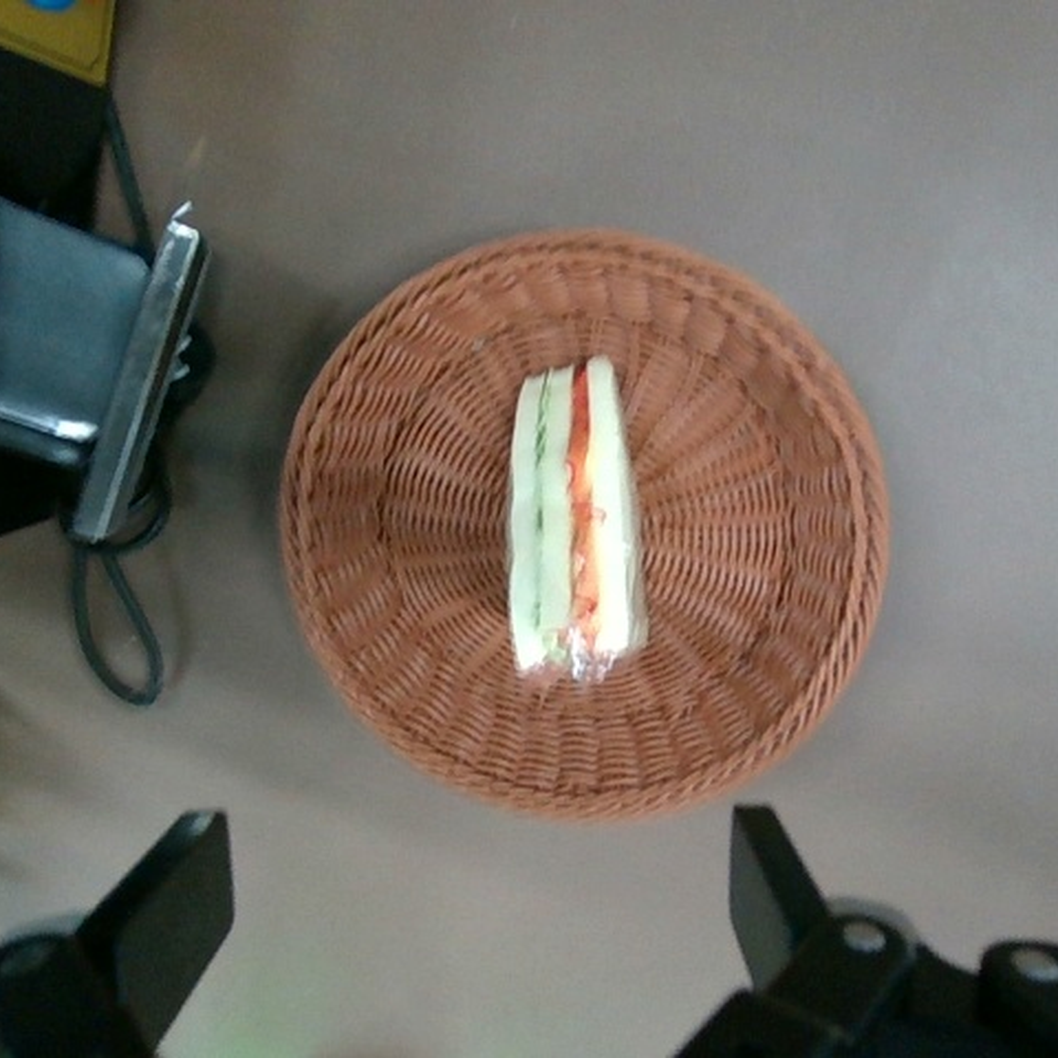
By true physical size, the smaller of the basket at (765, 530) and the triangular white-bread sandwich is the triangular white-bread sandwich.
Since the basket at (765, 530) won't move, the triangular white-bread sandwich must go to the right in the image to meet it.
